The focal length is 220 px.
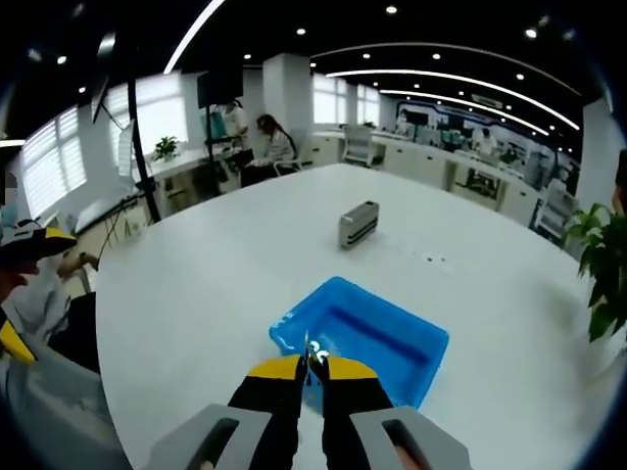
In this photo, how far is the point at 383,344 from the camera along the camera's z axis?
0.237 meters

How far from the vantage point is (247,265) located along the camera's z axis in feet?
1.261

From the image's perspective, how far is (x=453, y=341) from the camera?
0.228 metres

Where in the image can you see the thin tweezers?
[307, 347]

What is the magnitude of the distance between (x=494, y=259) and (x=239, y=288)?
567mm

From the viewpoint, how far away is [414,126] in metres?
4.374

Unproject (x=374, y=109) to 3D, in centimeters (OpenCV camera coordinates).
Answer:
(190.7, -398.3, 581.3)

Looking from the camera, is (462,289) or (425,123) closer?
(462,289)

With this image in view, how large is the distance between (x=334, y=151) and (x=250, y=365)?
311.7 centimetres

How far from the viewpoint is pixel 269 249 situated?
0.427 metres

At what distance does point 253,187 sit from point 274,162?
1408 millimetres

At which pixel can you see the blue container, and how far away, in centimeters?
[360, 337], 24.9 centimeters

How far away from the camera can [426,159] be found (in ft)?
7.010

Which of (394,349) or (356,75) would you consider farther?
(356,75)

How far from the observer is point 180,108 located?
292.2 cm

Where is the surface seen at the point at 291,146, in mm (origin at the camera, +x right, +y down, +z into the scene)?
(-225, -925, 2115)

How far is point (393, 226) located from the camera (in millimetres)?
510

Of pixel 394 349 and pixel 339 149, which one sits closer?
pixel 394 349

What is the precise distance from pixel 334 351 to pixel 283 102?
399.8cm
